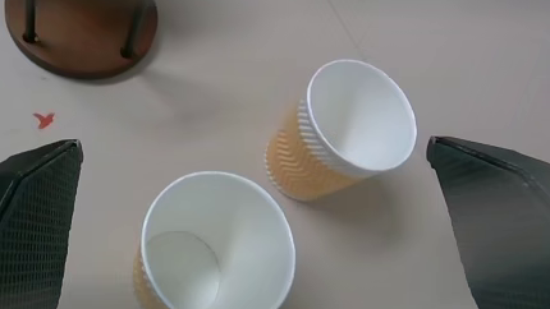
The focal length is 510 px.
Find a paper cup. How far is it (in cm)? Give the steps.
Pixel: (349, 133)
Endpoints: (267, 153), (406, 98)
Span in the image = √((406 − 267)² + (153 − 98)²) = 149 px
True span ≈ 10.0 cm
Depth = focal length × true span ÷ span in the image = 510 × 10.0 ÷ 149 = 34.2 cm
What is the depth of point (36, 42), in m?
0.333
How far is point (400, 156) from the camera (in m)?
0.315
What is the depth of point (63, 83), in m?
0.331
